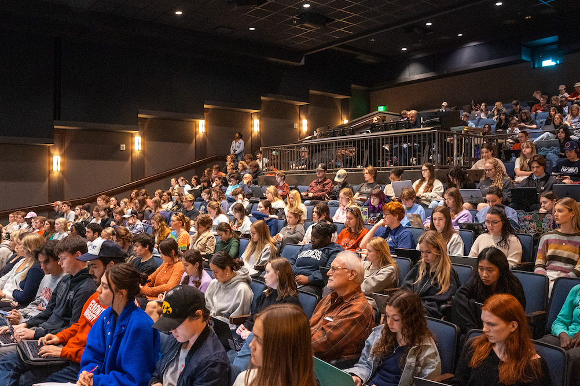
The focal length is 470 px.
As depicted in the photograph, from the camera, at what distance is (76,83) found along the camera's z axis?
11.0 metres

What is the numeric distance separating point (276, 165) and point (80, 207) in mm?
4911

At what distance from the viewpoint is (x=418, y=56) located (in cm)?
1531

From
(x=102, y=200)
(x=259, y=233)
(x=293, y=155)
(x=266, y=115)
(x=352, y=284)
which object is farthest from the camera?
(x=266, y=115)

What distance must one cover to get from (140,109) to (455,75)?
9822 mm

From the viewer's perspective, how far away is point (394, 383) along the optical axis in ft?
7.33

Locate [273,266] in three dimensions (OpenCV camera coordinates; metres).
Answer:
(-0.11, 0.47, 3.01)

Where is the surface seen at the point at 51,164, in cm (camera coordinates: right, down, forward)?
(-610, -72, 1157)

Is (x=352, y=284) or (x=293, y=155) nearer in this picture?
(x=352, y=284)

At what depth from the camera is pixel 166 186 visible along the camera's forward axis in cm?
1301

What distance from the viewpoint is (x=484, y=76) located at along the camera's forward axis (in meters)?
14.7

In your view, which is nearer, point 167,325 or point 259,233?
point 167,325

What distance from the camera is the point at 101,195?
443 inches

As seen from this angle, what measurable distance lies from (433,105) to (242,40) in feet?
22.5

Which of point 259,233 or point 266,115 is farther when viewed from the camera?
point 266,115

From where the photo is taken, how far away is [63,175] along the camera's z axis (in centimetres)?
1170

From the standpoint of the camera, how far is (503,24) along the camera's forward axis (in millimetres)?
12695

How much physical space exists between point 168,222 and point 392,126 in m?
4.80

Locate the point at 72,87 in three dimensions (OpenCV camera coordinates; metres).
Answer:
(-5.26, -2.55, 10.95)

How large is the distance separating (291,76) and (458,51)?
5164mm

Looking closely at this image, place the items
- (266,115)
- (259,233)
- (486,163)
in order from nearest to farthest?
(259,233) < (486,163) < (266,115)

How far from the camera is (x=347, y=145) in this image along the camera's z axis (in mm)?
10052

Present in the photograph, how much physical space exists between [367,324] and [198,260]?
1.52 metres
